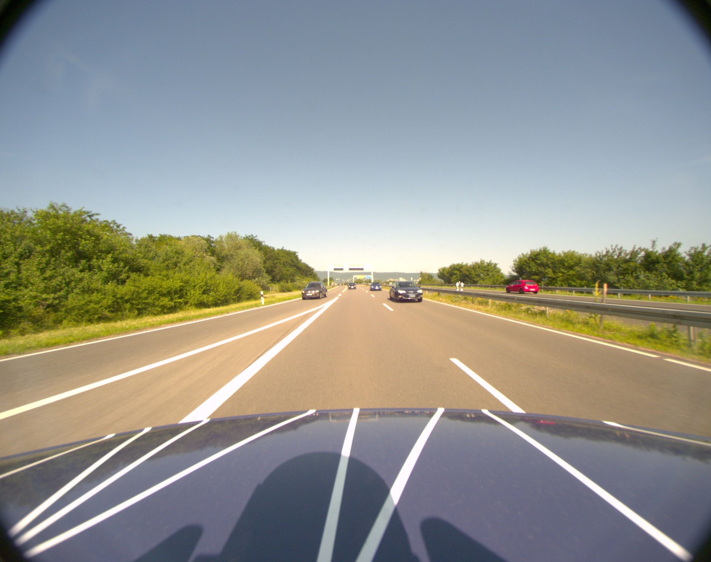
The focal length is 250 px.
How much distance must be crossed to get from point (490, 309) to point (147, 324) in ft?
53.6

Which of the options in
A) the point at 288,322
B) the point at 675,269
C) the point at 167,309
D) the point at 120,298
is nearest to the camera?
the point at 288,322

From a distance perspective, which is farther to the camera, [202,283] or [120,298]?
[202,283]

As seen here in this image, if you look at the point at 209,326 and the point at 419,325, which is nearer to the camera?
the point at 419,325

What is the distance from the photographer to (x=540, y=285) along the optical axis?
25.3 m

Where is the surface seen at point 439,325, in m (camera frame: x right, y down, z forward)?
(3.03, 1.53, 9.16)

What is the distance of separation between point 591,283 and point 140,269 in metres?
41.0

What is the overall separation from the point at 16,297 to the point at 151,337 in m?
7.17

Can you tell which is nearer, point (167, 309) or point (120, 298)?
point (120, 298)

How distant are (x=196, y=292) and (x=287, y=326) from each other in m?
14.0

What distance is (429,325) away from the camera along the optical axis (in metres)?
9.13

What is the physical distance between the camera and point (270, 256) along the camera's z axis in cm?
5907

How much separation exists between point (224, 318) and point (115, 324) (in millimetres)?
5671

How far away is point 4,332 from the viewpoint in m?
9.82

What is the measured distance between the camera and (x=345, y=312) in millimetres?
13433

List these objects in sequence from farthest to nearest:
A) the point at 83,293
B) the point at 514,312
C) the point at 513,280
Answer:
the point at 513,280
the point at 83,293
the point at 514,312

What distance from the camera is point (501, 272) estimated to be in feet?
161

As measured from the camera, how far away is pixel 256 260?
46.2 meters

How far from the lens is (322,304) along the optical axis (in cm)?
1841

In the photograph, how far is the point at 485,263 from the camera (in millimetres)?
52460

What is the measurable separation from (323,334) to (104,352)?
606 centimetres

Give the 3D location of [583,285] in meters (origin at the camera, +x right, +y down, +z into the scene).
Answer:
(24.36, 0.19, 26.86)

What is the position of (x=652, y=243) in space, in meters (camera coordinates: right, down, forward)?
(26.25, -3.59, 22.17)
